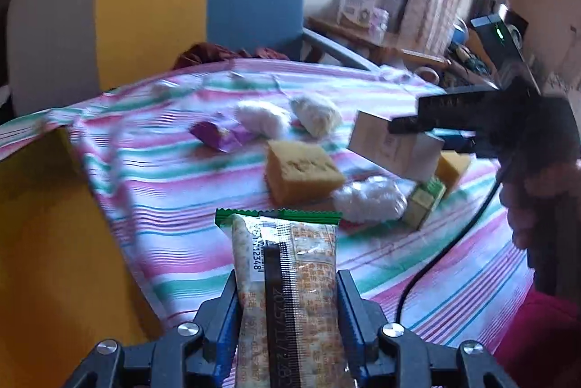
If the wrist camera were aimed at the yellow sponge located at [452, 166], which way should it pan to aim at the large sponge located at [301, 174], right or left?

left

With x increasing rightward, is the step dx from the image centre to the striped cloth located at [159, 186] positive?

no

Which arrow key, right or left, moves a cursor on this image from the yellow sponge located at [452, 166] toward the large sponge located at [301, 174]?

left

